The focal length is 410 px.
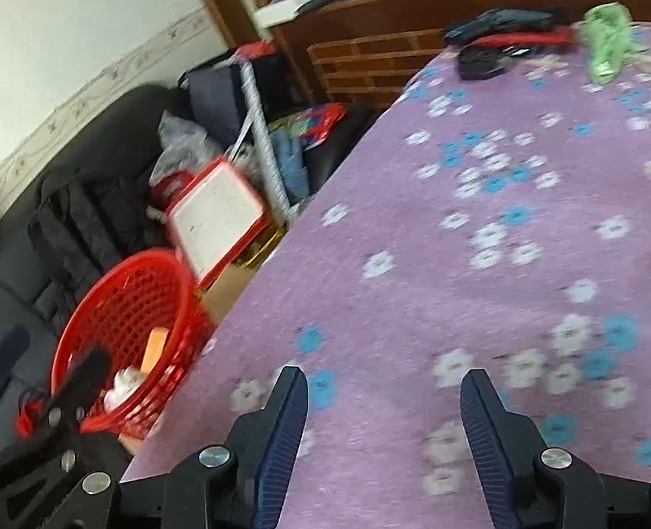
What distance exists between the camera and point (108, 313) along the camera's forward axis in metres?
0.45

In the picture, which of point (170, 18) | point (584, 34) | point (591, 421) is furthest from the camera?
point (170, 18)

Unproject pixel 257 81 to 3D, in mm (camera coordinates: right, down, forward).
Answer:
(-209, -528, 1104)

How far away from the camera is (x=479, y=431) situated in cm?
9.1

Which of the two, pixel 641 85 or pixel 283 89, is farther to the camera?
pixel 283 89

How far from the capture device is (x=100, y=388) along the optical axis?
16.8cm

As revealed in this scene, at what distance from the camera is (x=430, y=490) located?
19.6 cm

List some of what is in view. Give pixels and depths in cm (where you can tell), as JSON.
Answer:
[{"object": "red mesh basket", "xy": [127, 289]}, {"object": "green cloth", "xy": [607, 39], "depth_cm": 38.3}, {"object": "purple flowered tablecloth", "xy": [524, 185], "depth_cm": 31.9}]

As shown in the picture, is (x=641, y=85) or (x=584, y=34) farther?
(x=584, y=34)

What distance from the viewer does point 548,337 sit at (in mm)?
224

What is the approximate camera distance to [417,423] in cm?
22.6

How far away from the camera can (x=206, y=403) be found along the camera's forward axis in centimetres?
30.3

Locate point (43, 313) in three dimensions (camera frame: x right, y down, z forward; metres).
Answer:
(-0.811, 0.132, 0.968)

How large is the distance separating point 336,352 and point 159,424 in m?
0.17

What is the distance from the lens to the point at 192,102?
1.14 m

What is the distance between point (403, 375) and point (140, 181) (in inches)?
43.72

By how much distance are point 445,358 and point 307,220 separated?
21.1 centimetres

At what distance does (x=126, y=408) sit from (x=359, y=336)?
0.656 ft
